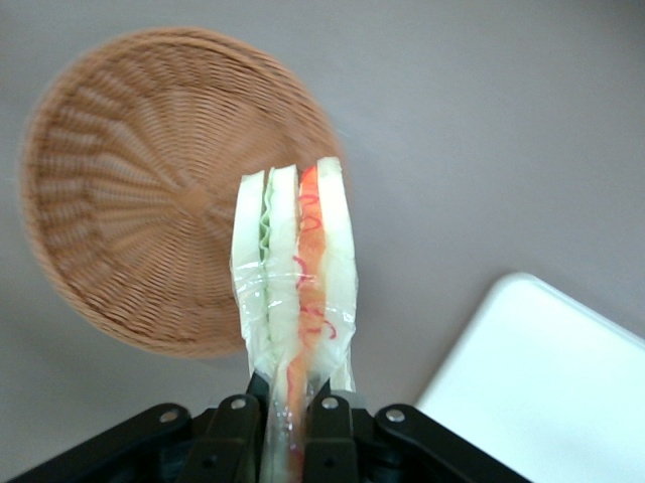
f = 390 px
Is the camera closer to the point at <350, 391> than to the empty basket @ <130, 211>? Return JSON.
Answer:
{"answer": true}
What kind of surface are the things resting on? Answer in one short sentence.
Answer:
They are on a plain, smooth grey surface.
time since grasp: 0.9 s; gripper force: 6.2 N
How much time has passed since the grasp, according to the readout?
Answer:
It has been 0.9 s since the grasp.
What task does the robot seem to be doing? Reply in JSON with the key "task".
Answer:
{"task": "moving a wrapped sandwich, perhaps to or from the wicker basket"}
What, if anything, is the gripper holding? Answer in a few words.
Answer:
A sandwich in clear wrapping
